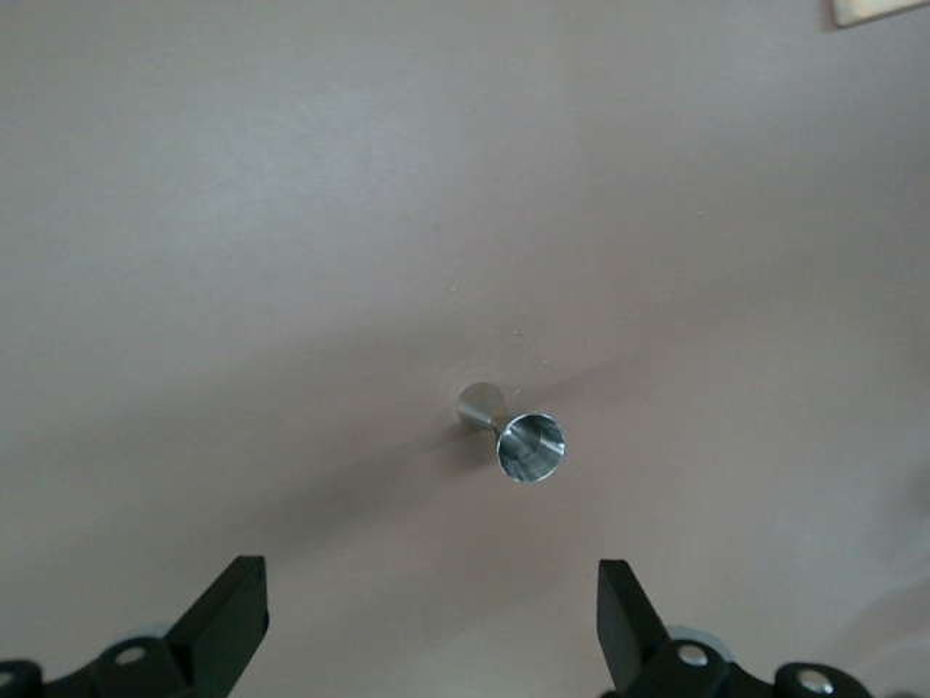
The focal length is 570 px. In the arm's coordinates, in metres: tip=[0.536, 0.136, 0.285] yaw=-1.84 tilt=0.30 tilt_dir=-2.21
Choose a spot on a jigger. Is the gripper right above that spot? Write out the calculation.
Jigger: at (516, 435)
Going straight down, the gripper lands at: (354, 367)
Gap right in the picture: about 0.102 m
Gap up in the picture: about -0.037 m
Picture right, in the arm's axes = (cos(yaw), sin(yaw)) = (cos(-1.84), sin(-1.84)) = (-0.266, -0.964)
Picture up, in the arm's axes = (-sin(yaw), cos(yaw)) = (0.964, -0.266)
Move = gap right * picture right + gap up * picture up = 0.102 * (-0.266, -0.964) + (-0.037) * (0.964, -0.266) = (-0.063, -0.088) m
Target = tip + move = (0.536, 0.136) + (-0.063, -0.088) = (0.473, 0.048) m
Distance to move = sqrt((-0.063)^2 + (-0.088)^2) = 0.108 m
Lined up (within 0.02 m)? 0.108 >= 0.02, so no
